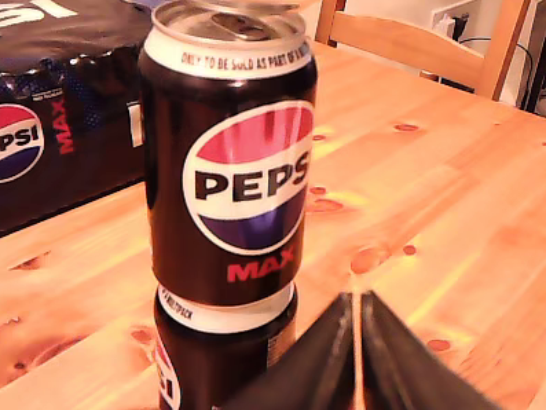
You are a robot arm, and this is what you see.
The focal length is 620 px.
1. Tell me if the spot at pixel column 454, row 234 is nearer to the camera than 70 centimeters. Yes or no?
yes
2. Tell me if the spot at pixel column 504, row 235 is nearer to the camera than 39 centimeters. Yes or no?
no
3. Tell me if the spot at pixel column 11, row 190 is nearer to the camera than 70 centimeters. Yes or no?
yes
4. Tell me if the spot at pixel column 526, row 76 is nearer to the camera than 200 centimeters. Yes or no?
yes
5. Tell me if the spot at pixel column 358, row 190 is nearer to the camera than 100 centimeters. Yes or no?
yes
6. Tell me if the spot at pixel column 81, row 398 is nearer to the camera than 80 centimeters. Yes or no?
yes
